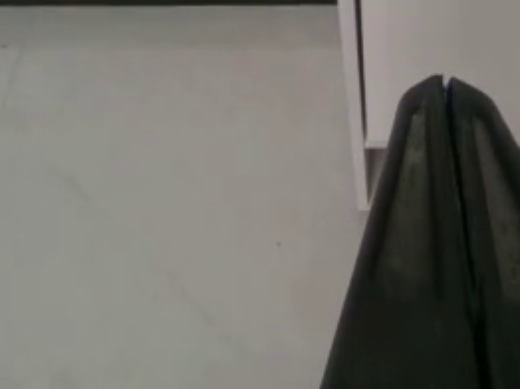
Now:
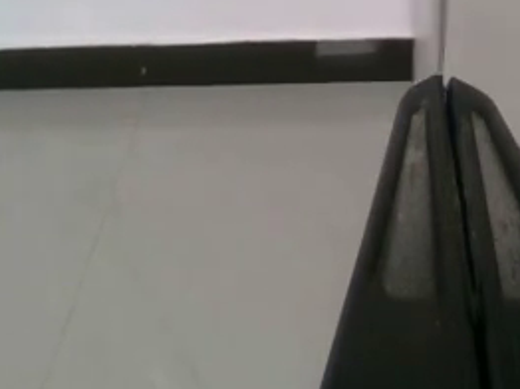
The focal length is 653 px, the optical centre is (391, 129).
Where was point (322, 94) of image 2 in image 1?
[246, 22]
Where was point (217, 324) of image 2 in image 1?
[97, 336]
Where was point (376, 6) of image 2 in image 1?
out of view
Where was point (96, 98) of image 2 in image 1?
out of view
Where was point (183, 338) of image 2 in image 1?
[57, 353]
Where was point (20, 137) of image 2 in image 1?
out of view
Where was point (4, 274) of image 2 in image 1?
out of view
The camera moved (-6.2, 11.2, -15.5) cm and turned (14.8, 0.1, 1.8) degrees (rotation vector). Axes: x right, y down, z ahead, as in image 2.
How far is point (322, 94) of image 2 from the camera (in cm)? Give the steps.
Match in image 1: (246, 22)
Lens distortion: small
Corrected for the turn = (246, 22) rotated by (-14.8, -0.1, -1.8) degrees = (245, 196)
Parallax in y = 196 - 94 = 102 px
Pixels from centre = 196 - 129 = 67 px
Depth = (focal length * move down - pixels from centre * move ahead) / parallax = (653 * 11.2 - 67 * (-15.5)) / 102 = (7313.6 - (-1038.5)) / 102 = 8352.1 / 102 = 81.9 cm
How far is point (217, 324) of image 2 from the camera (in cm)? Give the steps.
Match in image 1: (97, 336)
Lens distortion: small
Corrected for the turn = (97, 336) rotated by (-14.8, -0.1, -1.8) degrees = (67, 555)
Parallax in y = 555 - 324 = 231 px
Pixels from centre = 555 - 129 = 426 px
Depth = (focal length * move down - pixels from centre * move ahead) / parallax = (653 * 11.2 - 426 * (-15.5)) / 231 = (7313.6 - (-6603)) / 231 = 13916.6 / 231 = 60.2 cm
